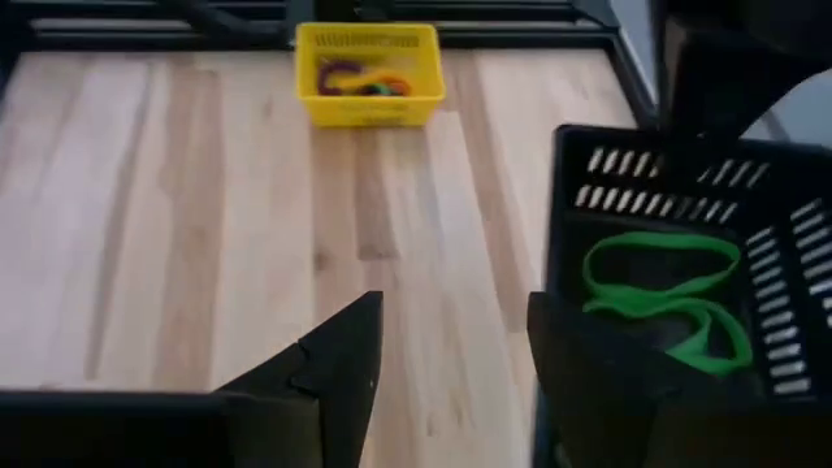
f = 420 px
TCP lateral offset to the black basket at 744,193: 14 cm to the right
TCP approach offset of the black basket at 744,193: 9 cm
